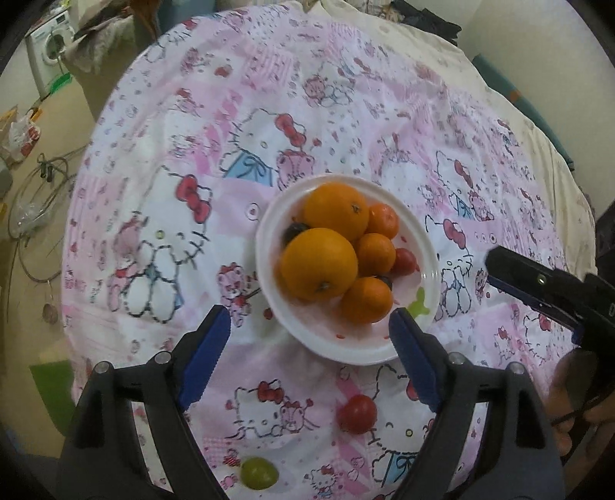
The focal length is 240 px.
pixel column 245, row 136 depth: 25.0 cm
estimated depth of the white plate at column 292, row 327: 17.3 cm
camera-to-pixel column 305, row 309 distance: 20.1 cm
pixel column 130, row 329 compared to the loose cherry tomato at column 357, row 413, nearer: Pixel column 130, row 329
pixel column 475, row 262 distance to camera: 27.3 cm
